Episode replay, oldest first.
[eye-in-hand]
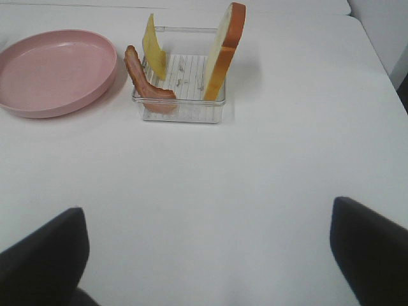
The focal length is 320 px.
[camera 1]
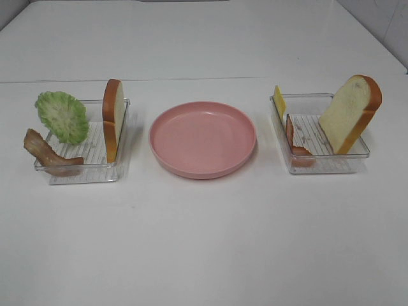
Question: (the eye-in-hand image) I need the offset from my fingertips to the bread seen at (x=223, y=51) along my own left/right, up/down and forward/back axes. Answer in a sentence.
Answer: The gripper-frame move from the fingertips to the bread seen at (x=223, y=51) is 3.3 centimeters to the right, 3.2 centimeters up and 34.2 centimeters forward.

